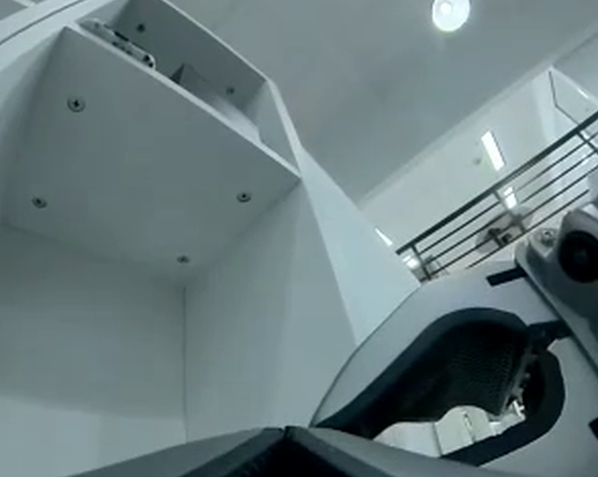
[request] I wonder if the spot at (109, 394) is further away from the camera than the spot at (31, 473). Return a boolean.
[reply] true
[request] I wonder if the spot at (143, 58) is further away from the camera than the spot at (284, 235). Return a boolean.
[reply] false
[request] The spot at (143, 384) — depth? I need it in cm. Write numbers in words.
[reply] thirty centimetres
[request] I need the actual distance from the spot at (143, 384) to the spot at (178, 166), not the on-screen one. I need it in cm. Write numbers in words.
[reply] twenty-five centimetres
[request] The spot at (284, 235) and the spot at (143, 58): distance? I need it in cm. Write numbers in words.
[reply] twenty-two centimetres
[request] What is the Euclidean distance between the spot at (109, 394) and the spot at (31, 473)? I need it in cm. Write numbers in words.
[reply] eleven centimetres
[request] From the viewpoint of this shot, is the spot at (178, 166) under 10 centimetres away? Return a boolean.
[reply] false
